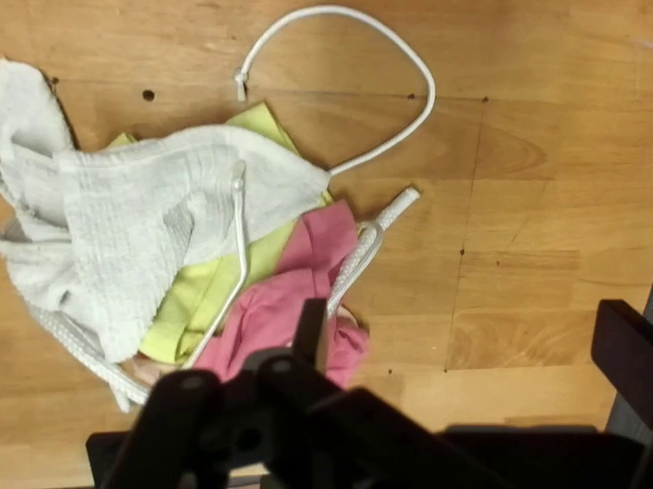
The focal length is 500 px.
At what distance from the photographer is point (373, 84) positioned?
1.426ft

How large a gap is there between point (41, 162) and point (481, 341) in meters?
0.46

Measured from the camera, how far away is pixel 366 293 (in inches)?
20.49

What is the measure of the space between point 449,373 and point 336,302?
215 mm

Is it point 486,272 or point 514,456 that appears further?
point 486,272

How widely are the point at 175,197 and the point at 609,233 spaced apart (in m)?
0.43

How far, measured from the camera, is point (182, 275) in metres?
0.41

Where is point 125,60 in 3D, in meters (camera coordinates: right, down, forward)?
(-0.161, -0.149, 0.419)

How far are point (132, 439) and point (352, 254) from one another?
36.8 cm

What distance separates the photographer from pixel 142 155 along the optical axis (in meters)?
0.39

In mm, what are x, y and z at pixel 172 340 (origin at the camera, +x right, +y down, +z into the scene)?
(-111, 70, 373)

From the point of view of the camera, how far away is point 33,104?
1.402ft

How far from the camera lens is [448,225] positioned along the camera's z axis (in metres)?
0.49

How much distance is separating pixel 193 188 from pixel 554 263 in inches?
14.73

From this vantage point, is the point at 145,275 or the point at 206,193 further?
the point at 206,193

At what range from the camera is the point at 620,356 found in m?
0.14

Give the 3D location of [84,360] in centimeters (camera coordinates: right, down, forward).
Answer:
(-18.2, 8.8, 39.2)

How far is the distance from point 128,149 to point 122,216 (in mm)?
54

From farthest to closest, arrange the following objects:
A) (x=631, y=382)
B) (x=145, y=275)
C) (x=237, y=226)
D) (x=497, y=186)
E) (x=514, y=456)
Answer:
(x=497, y=186) → (x=237, y=226) → (x=145, y=275) → (x=631, y=382) → (x=514, y=456)

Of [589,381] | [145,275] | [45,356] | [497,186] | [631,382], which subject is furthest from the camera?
[589,381]

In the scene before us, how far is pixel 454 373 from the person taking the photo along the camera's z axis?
57.3 centimetres

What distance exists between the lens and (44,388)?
546mm

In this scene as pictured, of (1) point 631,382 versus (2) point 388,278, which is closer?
(1) point 631,382
